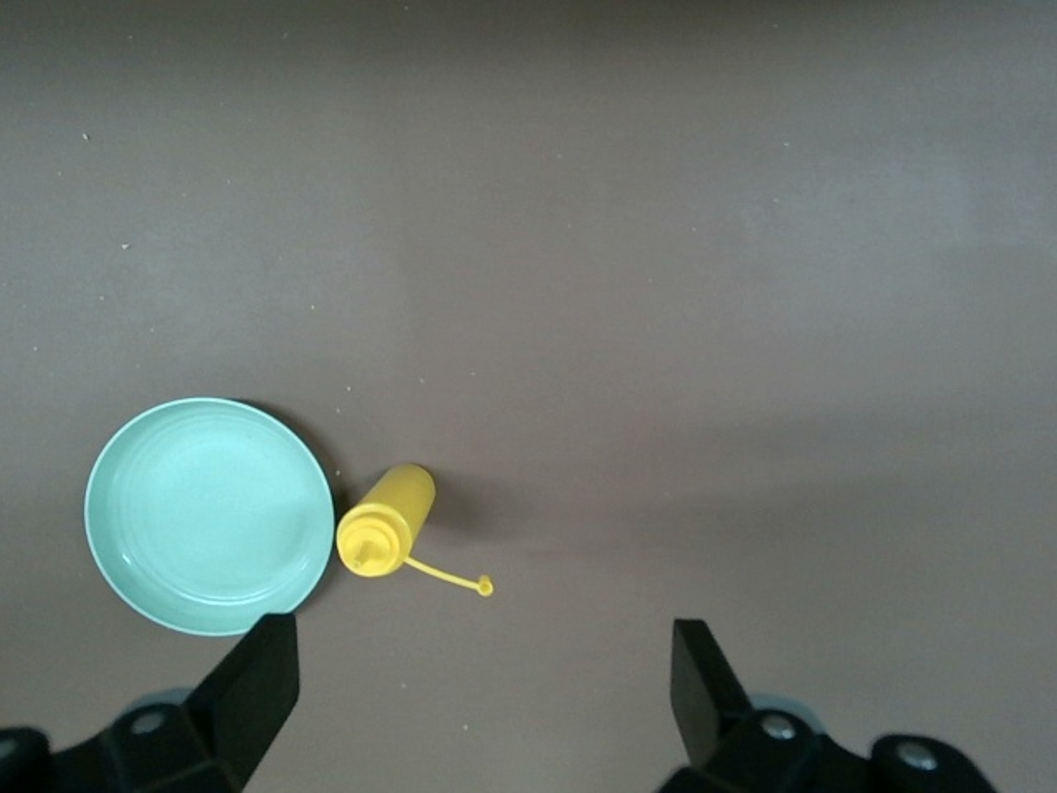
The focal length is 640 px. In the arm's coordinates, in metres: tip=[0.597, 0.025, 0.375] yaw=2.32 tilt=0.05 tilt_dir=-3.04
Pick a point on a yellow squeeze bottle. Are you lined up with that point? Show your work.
Yellow squeeze bottle: at (380, 529)
Spot straight below the gripper: (503, 436)
Gap right in the image ≈ -0.075 m
Gap up in the image ≈ -0.037 m
Image right, in the arm's axes = (cos(yaw), sin(yaw)) = (cos(2.32), sin(2.32)) = (-0.681, 0.732)
Image up, in the arm's axes = (-sin(yaw), cos(yaw)) = (-0.732, -0.681)
Move = gap right × image right + gap up × image up = -0.075 × (-0.681, 0.732) + (-0.037) × (-0.732, -0.681) = (0.078, -0.030) m
New position = tip + move = (0.597, 0.025) + (0.078, -0.030) = (0.675, -0.005) m
Length of the move = √(0.078² + (-0.030)²) = 0.084 m
Lined up (within 0.02 m)? 0.084 ≥ 0.02, so no
